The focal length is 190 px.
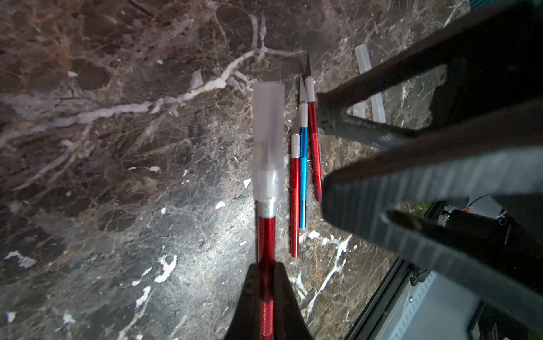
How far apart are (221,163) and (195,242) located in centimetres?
6.2

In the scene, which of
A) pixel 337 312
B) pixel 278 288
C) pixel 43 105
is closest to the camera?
pixel 278 288

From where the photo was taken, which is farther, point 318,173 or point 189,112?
point 318,173

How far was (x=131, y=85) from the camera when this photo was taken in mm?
121

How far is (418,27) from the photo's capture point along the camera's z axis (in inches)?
10.10

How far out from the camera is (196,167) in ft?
0.476

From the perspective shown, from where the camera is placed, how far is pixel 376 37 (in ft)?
0.727

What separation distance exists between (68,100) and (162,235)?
9.6 centimetres

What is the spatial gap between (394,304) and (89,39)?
453 mm

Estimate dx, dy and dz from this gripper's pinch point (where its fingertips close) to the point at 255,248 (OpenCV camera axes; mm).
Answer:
(-11, 22, 81)

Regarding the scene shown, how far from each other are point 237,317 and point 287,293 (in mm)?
20

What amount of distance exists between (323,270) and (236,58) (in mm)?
225

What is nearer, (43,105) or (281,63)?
(43,105)

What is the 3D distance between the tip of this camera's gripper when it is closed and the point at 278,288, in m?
0.021

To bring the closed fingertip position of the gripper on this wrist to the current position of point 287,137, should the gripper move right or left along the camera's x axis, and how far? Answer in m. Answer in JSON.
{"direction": "right", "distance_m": 0.020}

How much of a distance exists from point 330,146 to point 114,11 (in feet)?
0.648

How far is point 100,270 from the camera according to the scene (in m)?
0.124

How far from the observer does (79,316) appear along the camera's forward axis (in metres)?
0.122

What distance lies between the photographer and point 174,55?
0.130m

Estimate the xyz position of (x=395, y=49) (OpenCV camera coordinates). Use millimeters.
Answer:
(162, -136, 240)

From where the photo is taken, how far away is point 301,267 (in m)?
0.206

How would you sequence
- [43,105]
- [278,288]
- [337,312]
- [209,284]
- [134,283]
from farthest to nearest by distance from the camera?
1. [337,312]
2. [209,284]
3. [134,283]
4. [43,105]
5. [278,288]

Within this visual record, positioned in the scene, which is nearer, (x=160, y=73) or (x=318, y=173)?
(x=160, y=73)

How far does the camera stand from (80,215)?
0.382ft

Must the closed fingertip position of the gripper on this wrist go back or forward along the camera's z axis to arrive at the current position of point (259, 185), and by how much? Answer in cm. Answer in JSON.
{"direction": "back", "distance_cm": 2.3}

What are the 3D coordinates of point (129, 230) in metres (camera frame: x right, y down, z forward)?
(-0.093, 0.042, 0.129)

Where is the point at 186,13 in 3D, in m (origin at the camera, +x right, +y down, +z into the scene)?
(-0.055, -0.097, 0.131)
